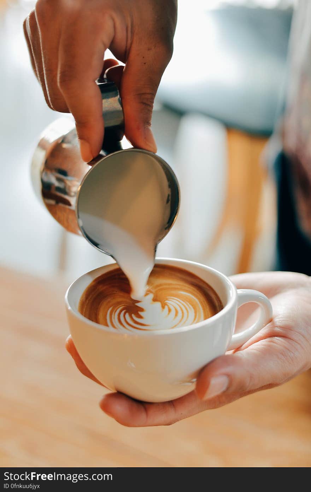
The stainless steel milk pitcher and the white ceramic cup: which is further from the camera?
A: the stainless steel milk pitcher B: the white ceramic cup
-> A
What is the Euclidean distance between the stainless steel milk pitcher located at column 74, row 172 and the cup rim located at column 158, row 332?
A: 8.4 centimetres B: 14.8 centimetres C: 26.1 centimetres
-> B
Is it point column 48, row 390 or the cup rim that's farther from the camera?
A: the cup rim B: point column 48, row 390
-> B
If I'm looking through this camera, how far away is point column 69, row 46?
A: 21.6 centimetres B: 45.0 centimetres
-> B
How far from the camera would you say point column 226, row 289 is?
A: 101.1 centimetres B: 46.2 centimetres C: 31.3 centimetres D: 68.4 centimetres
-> B
